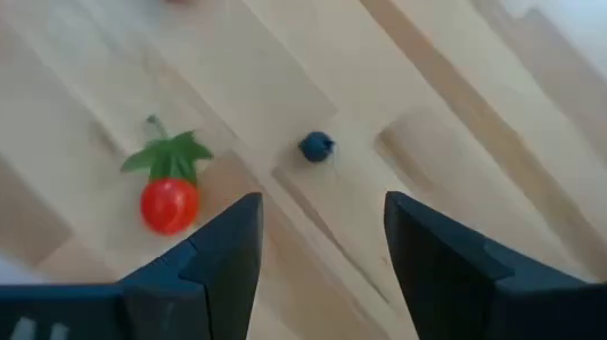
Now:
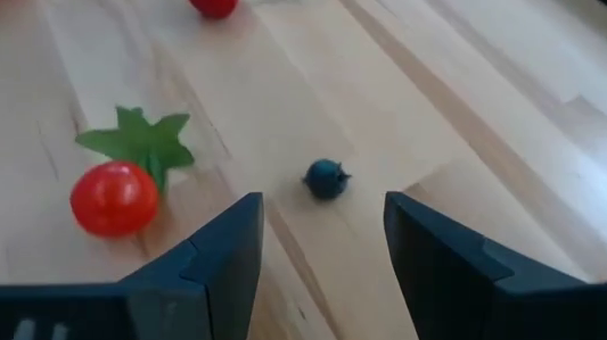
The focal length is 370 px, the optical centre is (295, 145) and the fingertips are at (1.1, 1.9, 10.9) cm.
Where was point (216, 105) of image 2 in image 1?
[210, 91]
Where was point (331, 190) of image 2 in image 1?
[323, 153]
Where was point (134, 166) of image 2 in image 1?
[174, 179]
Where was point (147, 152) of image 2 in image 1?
[174, 156]
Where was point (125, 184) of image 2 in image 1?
[175, 196]
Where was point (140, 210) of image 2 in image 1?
[189, 209]
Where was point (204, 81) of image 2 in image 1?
[191, 68]
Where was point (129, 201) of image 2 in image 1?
[180, 206]
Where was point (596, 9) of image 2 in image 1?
out of view
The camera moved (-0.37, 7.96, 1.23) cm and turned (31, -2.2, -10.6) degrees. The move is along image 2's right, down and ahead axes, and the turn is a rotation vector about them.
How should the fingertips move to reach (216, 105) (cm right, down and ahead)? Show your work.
Same point in image 1: (210, 91)
Lens distortion: small
Corrected for the turn = (210, 91) rotated by (-31, 2.2, 10.6) degrees = (213, 283)
Parallax in y = 283 - 105 = 178 px
Pixels from centre = 283 - 145 = 138 px
Depth = (focal length * move down - pixels from centre * move ahead) / parallax = (370 * 7.96 - 138 * 1.23) / 178 = (2945.2 - 169.74) / 178 = 2775.46 / 178 = 15.6 cm
Right of the camera = (x - centre x) * depth / focal length = (216 - 295) * 15.6 / 370 = -3.3 cm
Down from the camera = (y - centre y) * depth / focal length = (105 - 145) * 15.6 / 370 = -1.7 cm
Offset = (right, down, depth) - fingertips = (-3.3, -1.7, 15.6) - (1.1, 1.9, 10.9) = (-4.4, -3.6, 4.7) cm
If I closed now, would that point be between the fingertips? no
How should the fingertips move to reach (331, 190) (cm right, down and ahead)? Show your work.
Same point in image 1: (323, 153)
Lens distortion: small
Corrected for the turn = (323, 153) rotated by (-31, 2.2, 10.6) degrees = (321, 386)
Parallax in y = 386 - 190 = 196 px
Pixels from centre = 386 - 145 = 241 px
Depth = (focal length * move down - pixels from centre * move ahead) / parallax = (370 * 7.96 - 241 * 1.23) / 196 = (2945.2 - 296.43) / 196 = 2648.77 / 196 = 13.5 cm
Right of the camera = (x - centre x) * depth / focal length = (331 - 295) * 13.5 / 370 = 1.3 cm
Down from the camera = (y - centre y) * depth / focal length = (190 - 145) * 13.5 / 370 = 1.6 cm
Offset = (right, down, depth) - fingertips = (1.3, 1.6, 13.5) - (1.1, 1.9, 10.9) = (0.2, -0.3, 2.6) cm
If I closed now, would that point be between the fingertips? no
